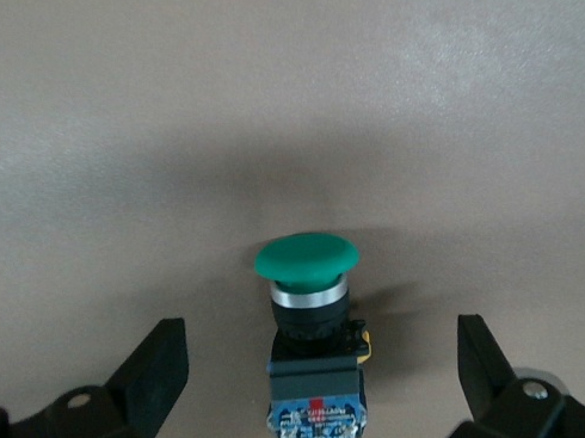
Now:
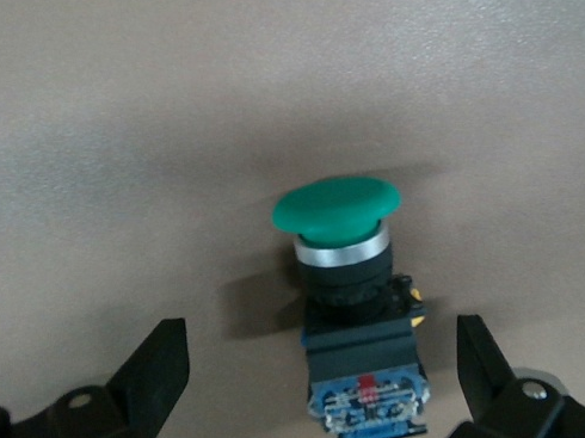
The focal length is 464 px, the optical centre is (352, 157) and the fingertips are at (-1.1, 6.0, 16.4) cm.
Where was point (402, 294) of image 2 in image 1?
[355, 335]
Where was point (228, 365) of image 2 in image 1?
[207, 379]
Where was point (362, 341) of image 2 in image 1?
[316, 371]
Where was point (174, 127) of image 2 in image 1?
[175, 158]
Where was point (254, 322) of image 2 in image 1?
[232, 345]
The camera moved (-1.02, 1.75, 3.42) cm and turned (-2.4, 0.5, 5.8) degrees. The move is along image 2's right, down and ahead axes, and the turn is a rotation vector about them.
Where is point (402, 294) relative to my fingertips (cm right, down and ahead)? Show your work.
In image 1: (355, 335)
Lens distortion: small
With the camera's turn undone = (355, 335) rotated by (2.4, -0.5, -5.8) degrees = (368, 312)
Disparity in x = 368 - 402 = -34 px
Pixels from centre = 368 - 352 = 16 px
Depth = (focal length * move right - pixels from centre * move ahead) / disparity = (464 * (-1.02) - 16 * 3.42) / (-34) = (-473.28 - 54.72) / (-34) = -528 / (-34) = 15.5 cm
Right of the camera = (x - centre x) * depth / focal length = (402 - 352) * 15.5 / 464 = 1.7 cm
Down from the camera = (y - centre y) * depth / focal length = (294 - 157) * 15.5 / 464 = 4.6 cm
From the fingertips = (right, down, depth) - fingertips = (1.7, 4.6, 15.5) - (-1.1, 6.0, 16.4) = (2.8, -1.4, -0.9) cm
Would closing now pinch that exact spot? maybe
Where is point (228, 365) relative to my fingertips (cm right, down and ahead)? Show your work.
In image 1: (207, 379)
Lens distortion: small
With the camera's turn undone = (207, 379) rotated by (2.4, -0.5, -5.8) degrees = (227, 369)
Disparity in y = 369 - 365 = 4 px, too small to triangulate
Estimated depth ≈ 16.4 cm
Right of the camera = (x - centre x) * depth / focal length = (228 - 352) * 16.4 / 464 = -4.4 cm
Down from the camera = (y - centre y) * depth / focal length = (365 - 157) * 16.4 / 464 = 7.4 cm
From the fingertips = (right, down, depth) - fingertips = (-4.4, 7.4, 16.4) - (-1.1, 6.0, 16.4) = (-3.3, 1.4, 0.0) cm
Would closing now pinch that exact spot? maybe
